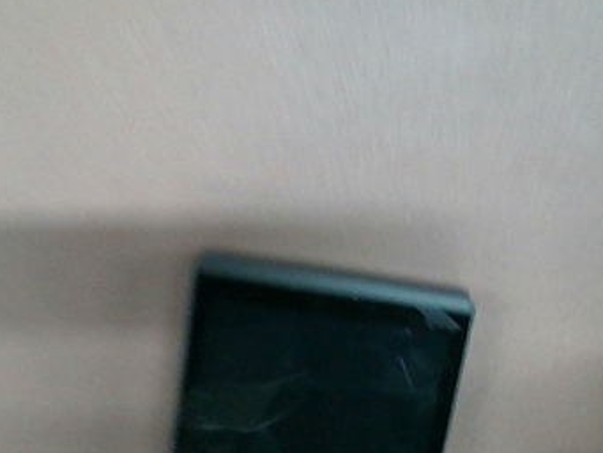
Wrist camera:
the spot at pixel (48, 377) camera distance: 18.4 centimetres
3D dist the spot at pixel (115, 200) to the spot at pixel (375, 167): 6.9 centimetres
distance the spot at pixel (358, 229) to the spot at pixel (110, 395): 8.2 centimetres
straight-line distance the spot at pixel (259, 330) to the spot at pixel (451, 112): 7.5 centimetres
